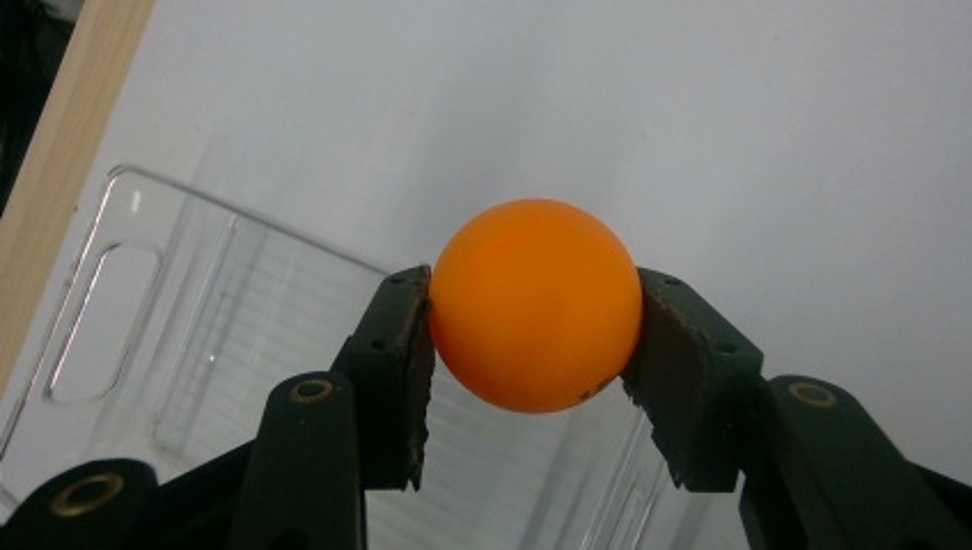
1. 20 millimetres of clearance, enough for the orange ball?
no
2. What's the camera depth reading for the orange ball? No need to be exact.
The z-distance from the camera to the orange ball is 75 millimetres.
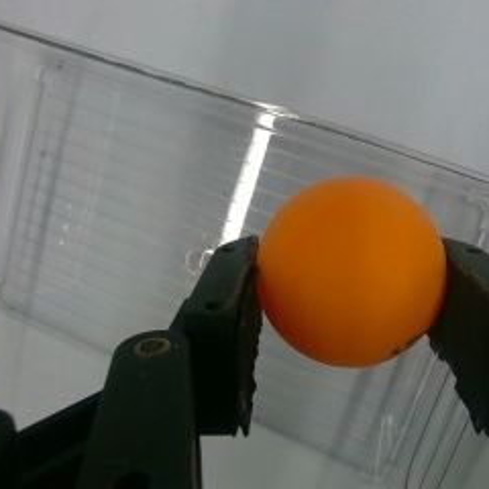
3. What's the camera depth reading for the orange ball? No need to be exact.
The z-distance from the camera to the orange ball is 74 millimetres.
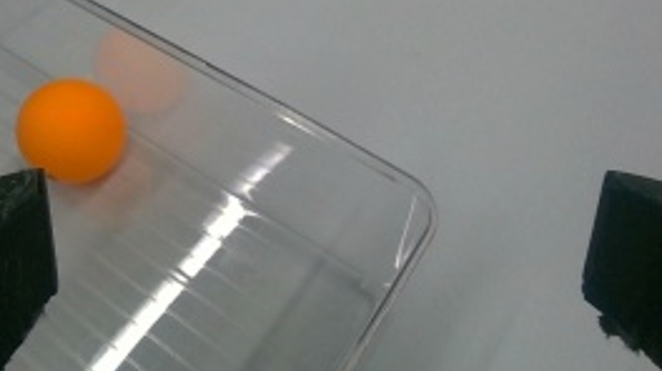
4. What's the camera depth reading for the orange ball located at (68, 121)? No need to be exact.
The z-distance from the camera to the orange ball located at (68, 121) is 205 millimetres.
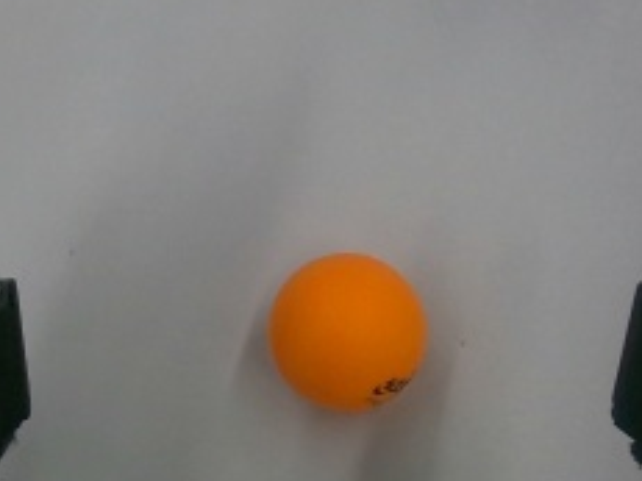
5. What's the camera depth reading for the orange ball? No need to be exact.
The z-distance from the camera to the orange ball is 145 millimetres.
